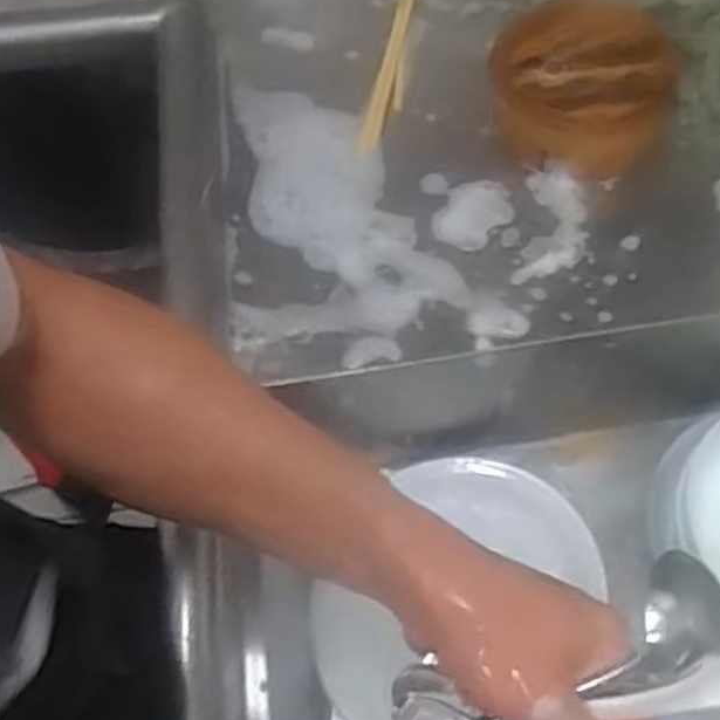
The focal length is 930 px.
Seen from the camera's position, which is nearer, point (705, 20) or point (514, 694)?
point (514, 694)

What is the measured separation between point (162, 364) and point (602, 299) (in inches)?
13.98

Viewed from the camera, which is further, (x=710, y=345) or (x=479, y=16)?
(x=479, y=16)

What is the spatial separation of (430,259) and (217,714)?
0.34 metres

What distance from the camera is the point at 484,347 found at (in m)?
0.67

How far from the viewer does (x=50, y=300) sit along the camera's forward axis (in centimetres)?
44.7

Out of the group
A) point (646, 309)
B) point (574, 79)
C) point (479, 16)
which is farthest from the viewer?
point (479, 16)

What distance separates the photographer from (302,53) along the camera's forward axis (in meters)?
0.83

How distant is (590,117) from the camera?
70.1 centimetres

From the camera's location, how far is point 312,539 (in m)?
0.41

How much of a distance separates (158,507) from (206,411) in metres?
0.05

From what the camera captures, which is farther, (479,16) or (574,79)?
(479,16)

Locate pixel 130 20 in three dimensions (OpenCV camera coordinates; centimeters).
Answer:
(-17.5, -26.9, 76.2)

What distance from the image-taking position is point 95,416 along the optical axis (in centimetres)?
43.7

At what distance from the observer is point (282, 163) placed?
767mm

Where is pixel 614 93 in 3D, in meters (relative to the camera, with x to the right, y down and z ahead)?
(0.208, -0.219, 0.723)

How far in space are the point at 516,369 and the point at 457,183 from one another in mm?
163

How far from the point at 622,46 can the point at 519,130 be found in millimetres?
117

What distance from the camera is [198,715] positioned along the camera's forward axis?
0.52 meters

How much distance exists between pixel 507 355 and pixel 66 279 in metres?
0.33

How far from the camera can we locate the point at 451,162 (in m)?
0.75

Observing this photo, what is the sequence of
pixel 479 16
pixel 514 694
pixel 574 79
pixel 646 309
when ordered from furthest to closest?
pixel 479 16
pixel 574 79
pixel 646 309
pixel 514 694

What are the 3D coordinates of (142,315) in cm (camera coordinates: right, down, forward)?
(-9.6, -2.2, 45.1)
